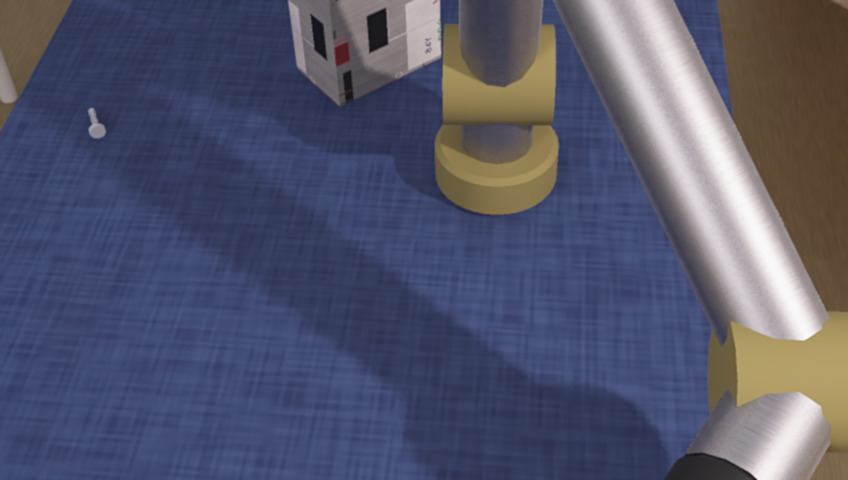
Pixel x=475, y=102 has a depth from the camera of 73.6 cm.
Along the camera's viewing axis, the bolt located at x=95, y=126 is 86.0 cm out.
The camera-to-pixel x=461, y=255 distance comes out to 77.3 cm.
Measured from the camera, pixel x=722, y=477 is 48.1 cm away.
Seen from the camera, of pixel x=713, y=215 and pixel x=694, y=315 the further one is pixel x=694, y=315.
